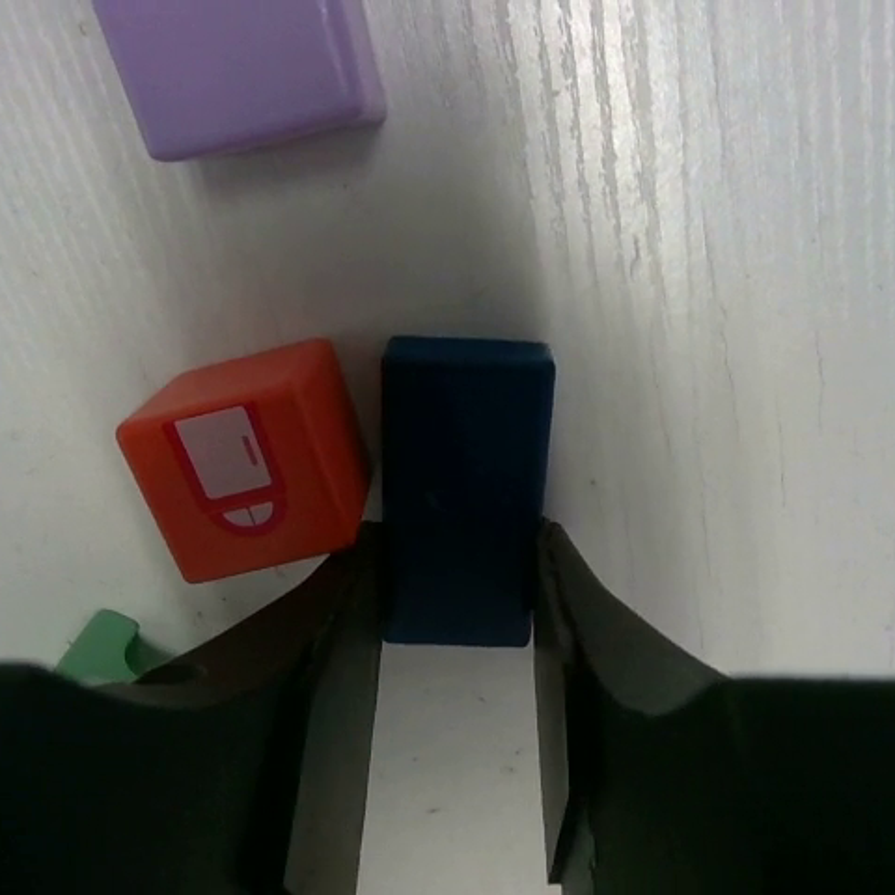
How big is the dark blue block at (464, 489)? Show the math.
Physical size: about 5.8 cm
Edges: (458, 644), (470, 341)
Apparent size = sqrt((470 - 458)^2 + (644 - 341)^2) = 303 px
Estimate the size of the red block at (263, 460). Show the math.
Physical size: about 3.7 cm
Edges: (142, 492), (359, 435)
Apparent size = sqrt((359 - 142)^2 + (492 - 435)^2) = 224 px
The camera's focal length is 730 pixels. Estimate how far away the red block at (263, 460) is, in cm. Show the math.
Depth = focal length * physical size / apparent size = 730 * 3.7 / 224 = 12.1 cm
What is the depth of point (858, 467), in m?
0.148
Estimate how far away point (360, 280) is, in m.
0.131
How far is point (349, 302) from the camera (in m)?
0.132
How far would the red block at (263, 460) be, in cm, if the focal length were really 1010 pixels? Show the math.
Depth = focal length * physical size / apparent size = 1010 * 3.7 / 224 = 16.7 cm
